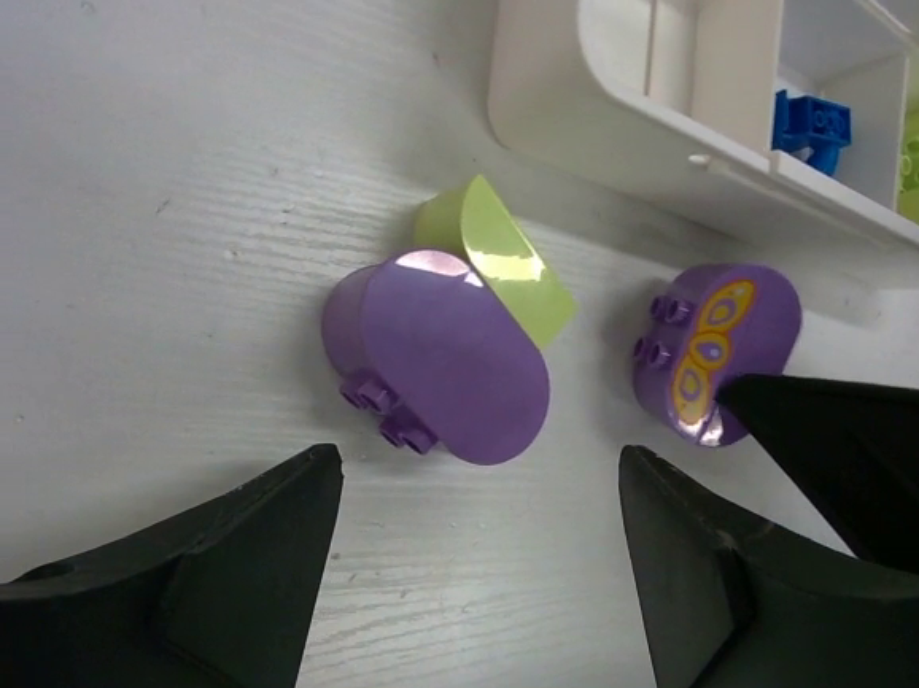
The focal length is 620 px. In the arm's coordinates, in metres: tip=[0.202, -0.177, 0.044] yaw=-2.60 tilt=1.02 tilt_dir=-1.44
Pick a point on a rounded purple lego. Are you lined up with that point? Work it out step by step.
Rounded purple lego: pixel (430, 353)
Where the gripper would land if it went straight down: (462, 453)
Offset right in the picture ≈ -0.009 m
Offset up in the picture ≈ 0.025 m
Picture right, in the arm's axes = (cos(yaw), sin(yaw)) = (cos(-2.60), sin(-2.60)) = (-0.857, -0.516)
Picture up, in the arm's axes = (-sin(yaw), cos(yaw)) = (0.516, -0.857)
Move = offset right · picture right + offset up · picture up = -0.009 · (-0.857, -0.516) + 0.025 · (0.516, -0.857) = (0.021, -0.017) m
New position = tip + move = (0.202, -0.177) + (0.021, -0.017) = (0.223, -0.194) m
Length of the move = √(0.021² + (-0.017)²) = 0.027 m
Lined up (within 0.02 m)? 0.027 ≥ 0.02, so no
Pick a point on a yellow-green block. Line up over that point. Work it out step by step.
Yellow-green block: pixel (468, 223)
Where the gripper would land if it went straight down: (462, 453)
Offset right in the picture ≈ 0.001 m
Offset up in the picture ≈ 0.059 m
Picture right, in the arm's axes = (cos(yaw), sin(yaw)) = (cos(-2.60), sin(-2.60)) = (-0.857, -0.516)
Picture up, in the arm's axes = (-sin(yaw), cos(yaw)) = (0.516, -0.857)
Move = offset right · picture right + offset up · picture up = 0.001 · (-0.857, -0.516) + 0.059 · (0.516, -0.857) = (0.030, -0.051) m
New position = tip + move = (0.202, -0.177) + (0.030, -0.051) = (0.232, -0.228) m
Length of the move = √(0.030² + (-0.051)²) = 0.059 m
Lined up to begin with (within 0.02 m)? 0.059 ≥ 0.02, so no
